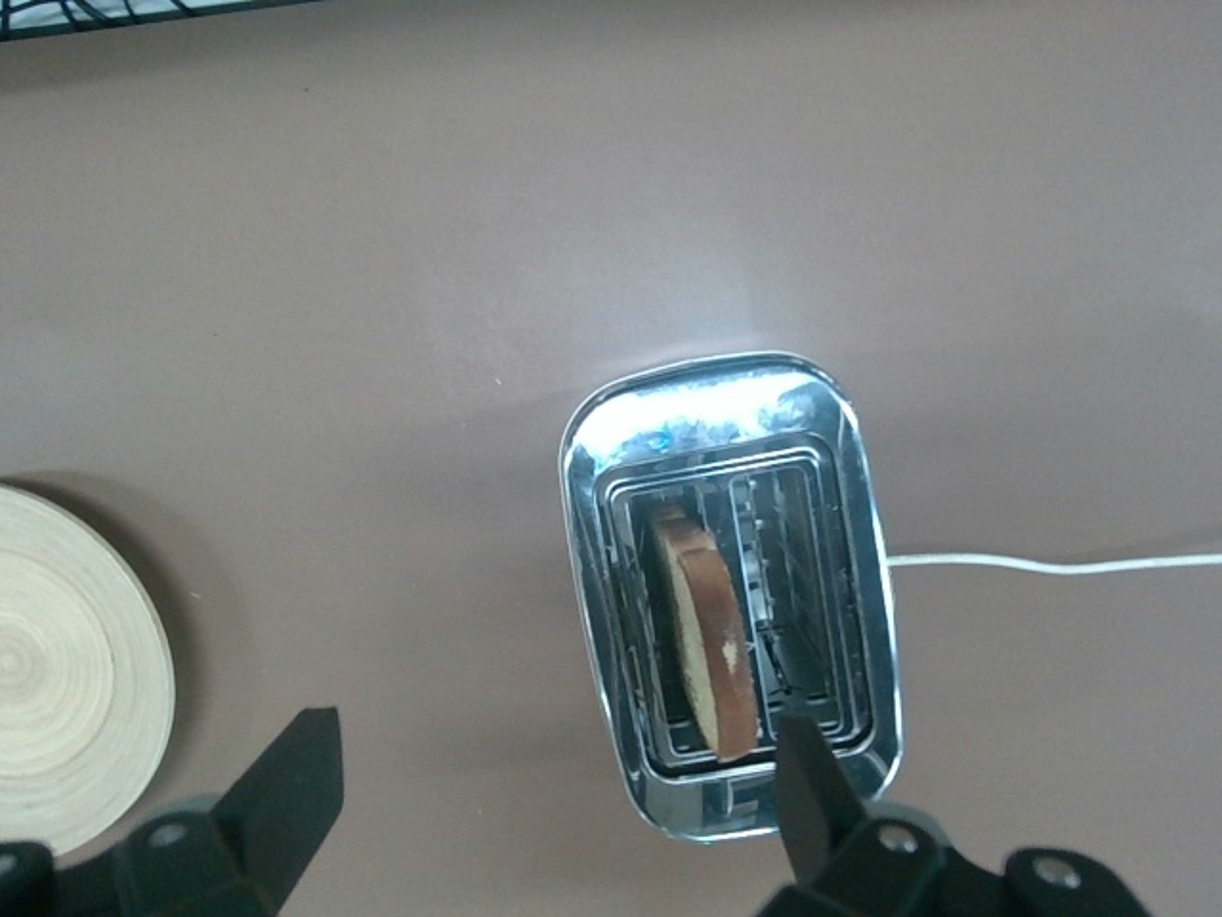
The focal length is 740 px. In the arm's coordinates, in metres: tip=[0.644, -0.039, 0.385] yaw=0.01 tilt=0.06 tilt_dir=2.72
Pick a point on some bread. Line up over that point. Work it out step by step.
Bread: pixel (715, 660)
Where the gripper would land: (612, 541)
Offset right in the picture ≈ 0.047 m
Offset up in the picture ≈ -0.042 m
Picture right, in the arm's axes = (cos(yaw), sin(yaw)) = (cos(0.01), sin(0.01)) = (1.000, 0.010)
Picture up, in the arm's axes = (-sin(yaw), cos(yaw)) = (-0.010, 1.000)
Move = offset right · picture right + offset up · picture up = 0.047 · (1.000, 0.010) + (-0.042) · (-0.010, 1.000) = (0.047, -0.042) m
Goal = tip + move = (0.644, -0.039) + (0.047, -0.042) = (0.691, -0.081) m
Length of the move = √(0.047² + (-0.042)²) = 0.063 m
Lined up already (within 0.02 m)? 0.063 ≥ 0.02, so no
